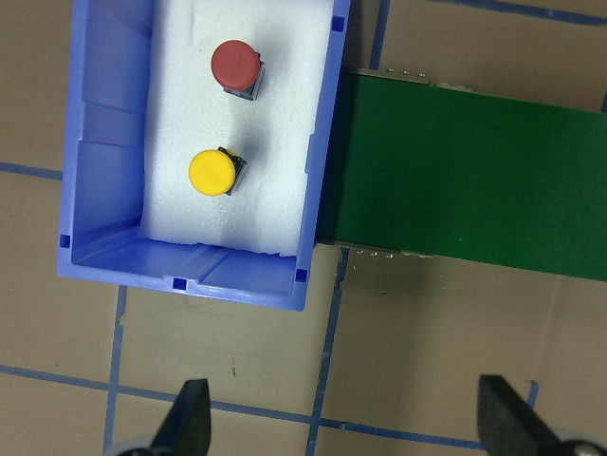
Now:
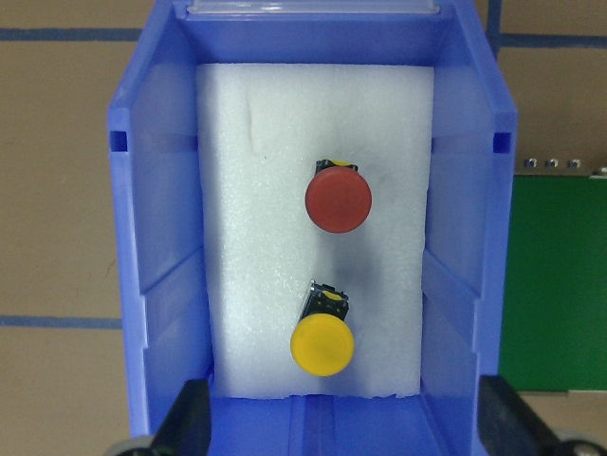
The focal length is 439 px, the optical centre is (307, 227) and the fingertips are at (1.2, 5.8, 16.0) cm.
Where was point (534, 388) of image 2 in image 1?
[377, 244]
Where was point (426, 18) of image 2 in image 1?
out of view
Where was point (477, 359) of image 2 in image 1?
[306, 179]
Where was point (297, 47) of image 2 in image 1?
out of view
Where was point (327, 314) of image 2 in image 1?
[219, 151]
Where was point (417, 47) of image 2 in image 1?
out of view
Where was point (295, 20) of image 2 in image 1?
out of view
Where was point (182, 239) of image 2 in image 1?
[127, 96]
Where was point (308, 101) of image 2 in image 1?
[238, 9]
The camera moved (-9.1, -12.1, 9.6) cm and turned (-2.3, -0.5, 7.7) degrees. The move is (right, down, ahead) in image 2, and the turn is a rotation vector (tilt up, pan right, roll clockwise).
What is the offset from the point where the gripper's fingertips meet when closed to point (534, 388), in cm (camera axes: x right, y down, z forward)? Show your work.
In image 1: (377, 244)
Lens distortion: small
Corrected for the turn = (377, 244) rotated by (2.3, 0.5, -7.7) degrees = (381, 217)
Shift in y = 217 − 388 = -171 px
Pixels from centre = 217 − 227 = -10 px
Depth = (focal length × move down − pixels from centre × move ahead) ÷ shift = (439 × (-12.1) − (-10) × 9.6) ÷ (-171) = (-5311.9 − (-96)) ÷ (-171) = -5215.9 ÷ (-171) = 30.5 cm
Right of the camera = (x − centre x) × depth ÷ focal length = (534 − 307) × 30.5 ÷ 439 = 15.8 cm
Down from the camera = (y − centre y) × depth ÷ focal length = (388 − 227) × 30.5 ÷ 439 = 11.2 cm
From the fingertips = (right, down, depth) − fingertips = (15.8, 11.2, 30.5) − (1.2, 5.8, 16.0) = (14.6, 5.4, 14.5) cm
Is that point where the fingertips would close? no
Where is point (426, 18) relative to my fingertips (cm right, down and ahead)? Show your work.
In image 1: out of view, so can't triangulate
Estimated depth ≈ 26.5 cm
Right of the camera = (x − centre x) × depth ÷ focal length = (426 − 307) × 26.5 ÷ 439 = 7.2 cm
Down from the camera = (y − centre y) × depth ÷ focal length = (18 − 227) × 26.5 ÷ 439 = -12.6 cm
From the fingertips = (right, down, depth) − fingertips = (7.2, -12.6, 26.5) − (1.2, 5.8, 16.0) = (6.0, -18.4, 10.5) cm
Is that point where the fingertips would close? no
